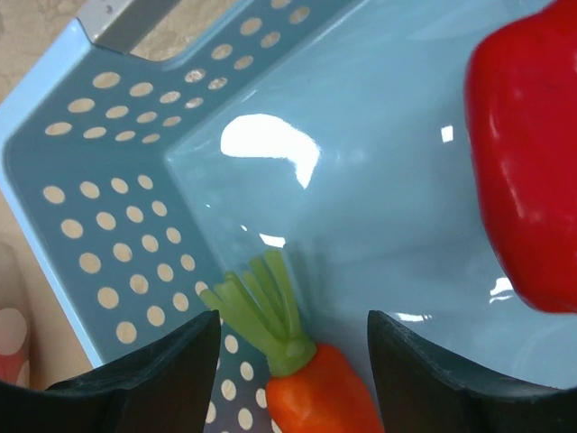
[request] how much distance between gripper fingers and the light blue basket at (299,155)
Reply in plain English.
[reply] From the fingertips, the distance to the light blue basket at (299,155) comes to 3.0in.
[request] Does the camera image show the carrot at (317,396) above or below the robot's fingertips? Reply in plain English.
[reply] The carrot at (317,396) appears below the robot's fingertips in the camera image.
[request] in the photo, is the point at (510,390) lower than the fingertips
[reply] Yes.
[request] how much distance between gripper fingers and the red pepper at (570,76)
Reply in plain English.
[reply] From the fingertips, the distance to the red pepper at (570,76) comes to 4.4in.
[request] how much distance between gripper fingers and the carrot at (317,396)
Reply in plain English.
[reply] From the fingertips, the distance to the carrot at (317,396) comes to 1.6in.
